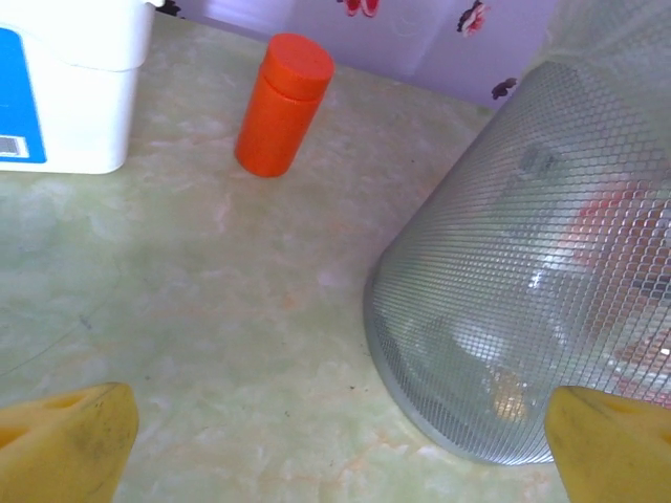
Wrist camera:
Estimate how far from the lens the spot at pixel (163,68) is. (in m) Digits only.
0.386
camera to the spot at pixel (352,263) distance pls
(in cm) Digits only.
35.9
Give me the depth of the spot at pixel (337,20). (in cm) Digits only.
49.2
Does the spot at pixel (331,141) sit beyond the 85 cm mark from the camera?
no
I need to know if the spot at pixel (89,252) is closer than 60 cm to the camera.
yes
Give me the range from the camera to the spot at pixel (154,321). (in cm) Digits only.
26.6
